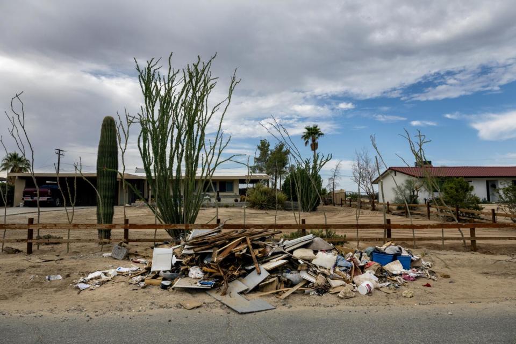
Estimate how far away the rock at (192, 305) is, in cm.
523.8
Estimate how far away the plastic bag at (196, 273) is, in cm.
631.6
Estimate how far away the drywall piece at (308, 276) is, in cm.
624.6
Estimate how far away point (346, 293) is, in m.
5.69
